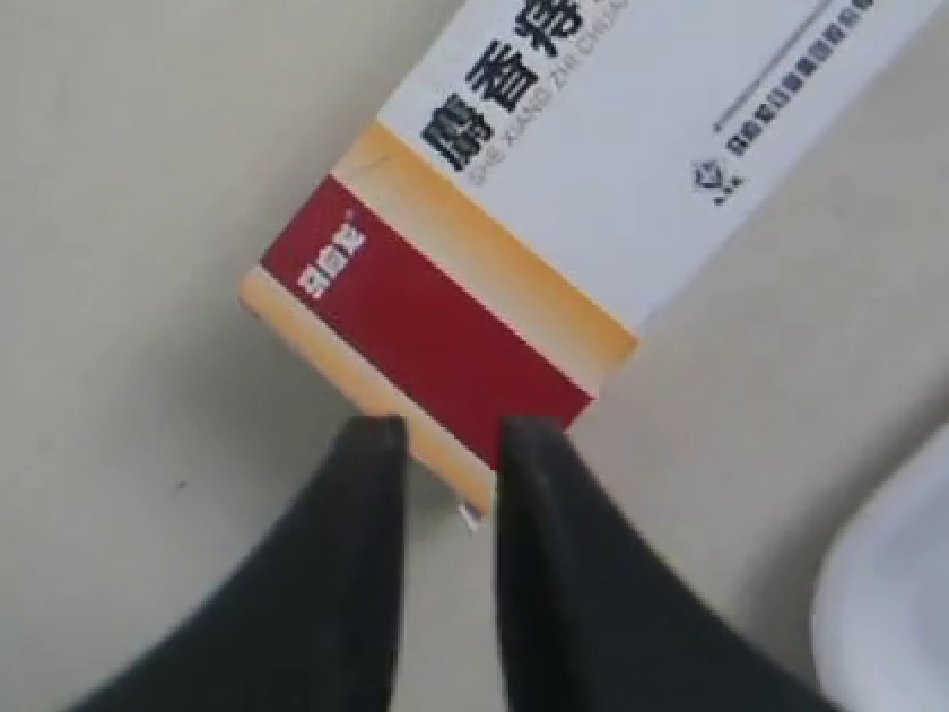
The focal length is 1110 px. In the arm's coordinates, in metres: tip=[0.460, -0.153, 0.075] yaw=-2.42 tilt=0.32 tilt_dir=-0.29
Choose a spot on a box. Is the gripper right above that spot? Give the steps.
Box: at (604, 118)
Spot straight below the gripper: (531, 352)
Gap right in the image ≈ 0.012 m
Gap up in the image ≈ 0.040 m
Image right, in the arm's axes = (cos(yaw), sin(yaw)) = (cos(-2.42), sin(-2.42)) = (-0.751, -0.661)
Image up, in the arm's axes = (-sin(yaw), cos(yaw)) = (0.661, -0.751)
Move = gap right * image right + gap up * image up = 0.012 * (-0.751, -0.661) + 0.040 * (0.661, -0.751) = (0.017, -0.038) m
Target = tip + move = (0.460, -0.153) + (0.017, -0.038) = (0.477, -0.191) m
Length of the move = sqrt(0.017^2 + (-0.038)^2) = 0.042 m
Lined up (within 0.02 m)? 0.042 >= 0.02, so no
